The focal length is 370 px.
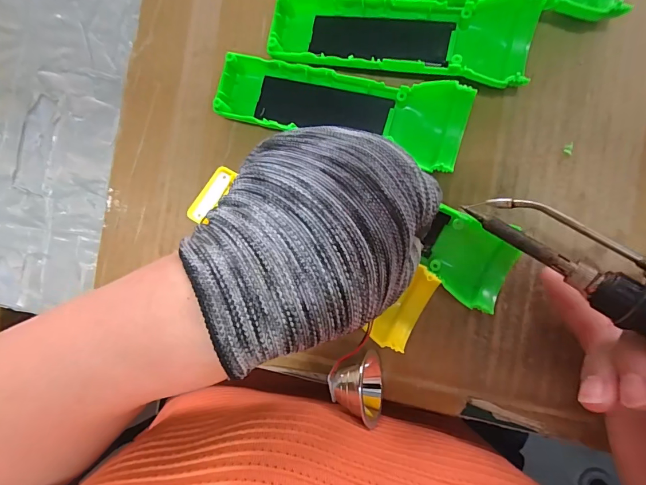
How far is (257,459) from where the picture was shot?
16.6cm

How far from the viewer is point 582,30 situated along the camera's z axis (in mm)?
232

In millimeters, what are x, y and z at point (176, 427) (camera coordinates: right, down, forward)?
(-81, 102, 203)

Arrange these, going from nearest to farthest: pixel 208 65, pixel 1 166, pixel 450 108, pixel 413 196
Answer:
pixel 413 196 < pixel 450 108 < pixel 208 65 < pixel 1 166

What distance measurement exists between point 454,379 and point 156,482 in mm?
176

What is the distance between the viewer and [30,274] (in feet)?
0.98

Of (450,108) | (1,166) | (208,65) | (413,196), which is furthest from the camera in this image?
(1,166)

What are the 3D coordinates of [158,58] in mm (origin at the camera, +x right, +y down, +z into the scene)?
(-123, -138, 277)

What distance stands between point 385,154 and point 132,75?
0.767ft

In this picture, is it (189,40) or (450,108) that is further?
(189,40)

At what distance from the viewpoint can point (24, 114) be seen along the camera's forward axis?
0.981ft

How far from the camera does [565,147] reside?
229mm

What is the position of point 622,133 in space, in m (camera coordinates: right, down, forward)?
(0.183, -0.066, 0.225)

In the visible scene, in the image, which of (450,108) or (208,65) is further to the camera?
(208,65)

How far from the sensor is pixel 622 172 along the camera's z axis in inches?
8.86

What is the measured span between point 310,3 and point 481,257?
201 millimetres

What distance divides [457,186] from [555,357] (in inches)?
4.76

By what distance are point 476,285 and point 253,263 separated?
15.5 cm

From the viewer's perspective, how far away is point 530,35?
0.23 meters

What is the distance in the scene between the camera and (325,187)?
0.14 meters

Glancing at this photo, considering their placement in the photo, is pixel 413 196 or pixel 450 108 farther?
pixel 450 108

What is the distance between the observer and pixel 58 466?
17.2cm

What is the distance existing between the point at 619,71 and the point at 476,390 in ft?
0.71
